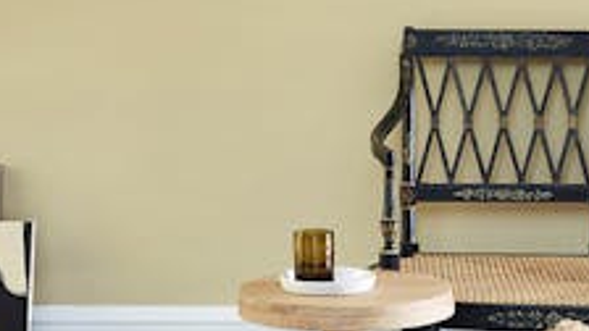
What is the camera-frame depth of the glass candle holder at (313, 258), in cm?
427.3
